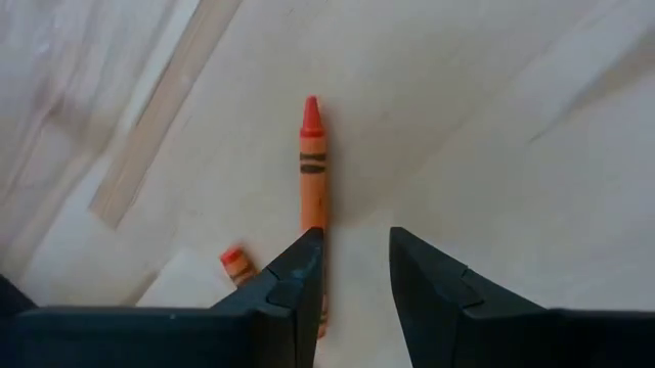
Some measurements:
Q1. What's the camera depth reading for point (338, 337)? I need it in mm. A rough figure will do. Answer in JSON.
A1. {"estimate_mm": 139}

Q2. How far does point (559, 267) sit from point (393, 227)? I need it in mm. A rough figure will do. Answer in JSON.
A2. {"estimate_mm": 56}

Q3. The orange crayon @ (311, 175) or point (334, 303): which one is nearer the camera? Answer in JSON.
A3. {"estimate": "orange crayon @ (311, 175)"}

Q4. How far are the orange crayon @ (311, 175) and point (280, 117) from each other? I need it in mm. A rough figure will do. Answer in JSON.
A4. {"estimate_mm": 23}

